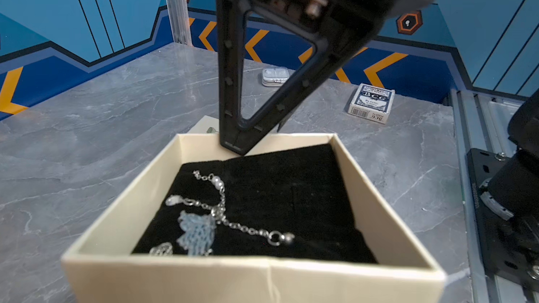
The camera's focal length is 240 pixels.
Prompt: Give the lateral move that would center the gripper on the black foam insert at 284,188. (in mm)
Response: 18mm right, roughly.

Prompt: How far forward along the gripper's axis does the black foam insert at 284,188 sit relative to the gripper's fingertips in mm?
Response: That'd be 36mm.

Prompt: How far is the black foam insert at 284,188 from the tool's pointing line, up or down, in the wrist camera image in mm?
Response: 24mm up in the wrist view.

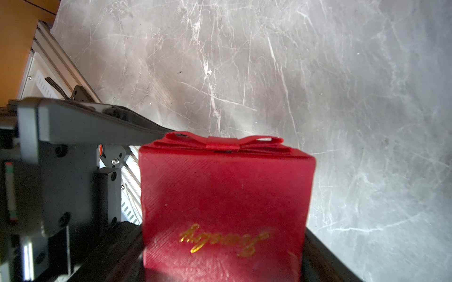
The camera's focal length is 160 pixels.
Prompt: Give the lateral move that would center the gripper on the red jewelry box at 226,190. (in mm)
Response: 2mm right, roughly.

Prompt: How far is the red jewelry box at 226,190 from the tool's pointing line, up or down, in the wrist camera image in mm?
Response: 34mm up in the wrist view.

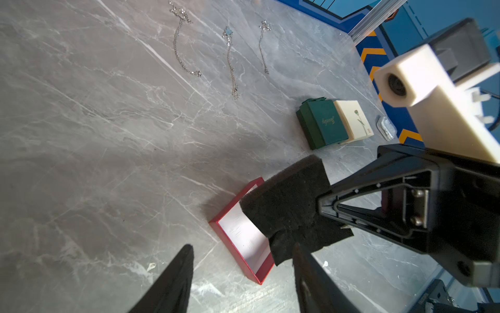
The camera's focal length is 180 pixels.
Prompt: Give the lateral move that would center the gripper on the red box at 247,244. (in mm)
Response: 4mm right, roughly.

